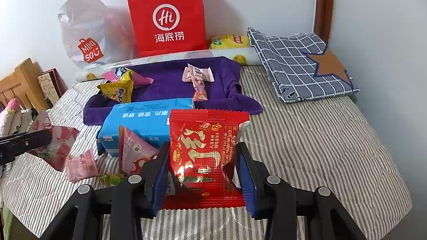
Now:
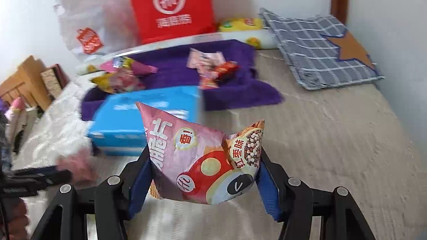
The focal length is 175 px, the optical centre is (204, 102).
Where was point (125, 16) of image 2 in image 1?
[124, 29]
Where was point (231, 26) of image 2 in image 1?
[221, 43]
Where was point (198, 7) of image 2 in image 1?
[192, 25]
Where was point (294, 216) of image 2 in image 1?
on the gripper
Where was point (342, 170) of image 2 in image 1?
[312, 169]
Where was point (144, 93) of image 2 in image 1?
[146, 103]
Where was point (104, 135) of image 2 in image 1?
[112, 138]
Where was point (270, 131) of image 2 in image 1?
[251, 137]
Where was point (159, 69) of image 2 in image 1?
[154, 80]
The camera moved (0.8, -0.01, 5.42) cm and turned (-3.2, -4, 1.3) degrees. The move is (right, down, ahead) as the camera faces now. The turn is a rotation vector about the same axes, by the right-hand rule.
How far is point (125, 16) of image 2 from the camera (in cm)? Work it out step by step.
In image 1: (124, 29)
Lens distortion: too large to triangulate
Estimated depth ≈ 48.7 cm
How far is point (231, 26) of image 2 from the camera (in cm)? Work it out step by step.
In image 1: (221, 43)
Lens distortion: too large to triangulate
Estimated depth ≈ 47.6 cm
